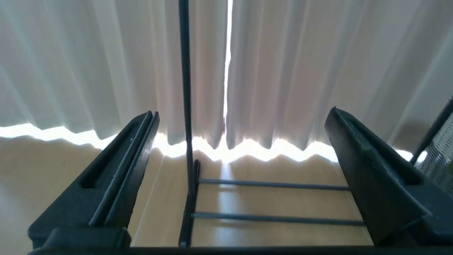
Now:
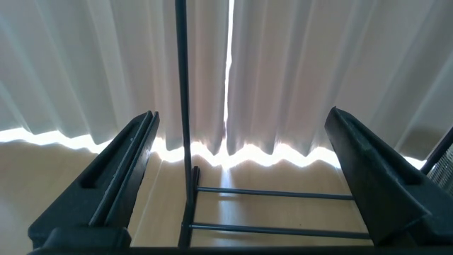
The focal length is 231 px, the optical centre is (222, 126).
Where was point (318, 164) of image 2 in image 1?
[315, 158]
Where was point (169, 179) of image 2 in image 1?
[171, 172]
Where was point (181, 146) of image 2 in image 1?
[183, 142]
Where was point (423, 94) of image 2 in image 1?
[413, 89]
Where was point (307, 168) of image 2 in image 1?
[304, 163]
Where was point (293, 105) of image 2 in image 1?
[289, 101]
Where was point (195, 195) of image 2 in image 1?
[196, 187]
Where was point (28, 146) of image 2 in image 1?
[34, 142]
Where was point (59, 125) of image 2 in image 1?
[64, 120]
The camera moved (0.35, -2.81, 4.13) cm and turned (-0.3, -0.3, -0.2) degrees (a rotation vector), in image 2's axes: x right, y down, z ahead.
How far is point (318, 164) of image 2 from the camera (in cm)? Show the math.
Same point in image 1: (315, 158)
Lens distortion: small
Corrected for the turn = (315, 158) rotated by (0.3, 0.3, 0.2) degrees = (316, 157)
Parallax in y = 157 − 164 = -7 px, too small to triangulate
Estimated depth ≈ 106.9 cm
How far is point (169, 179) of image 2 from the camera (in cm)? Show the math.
Same point in image 1: (171, 172)
Lens distortion: small
Corrected for the turn = (171, 172) rotated by (0.3, 0.3, 0.2) degrees = (172, 171)
Parallax in y = 171 − 179 = -8 px, too small to triangulate
Estimated depth ≈ 96.6 cm
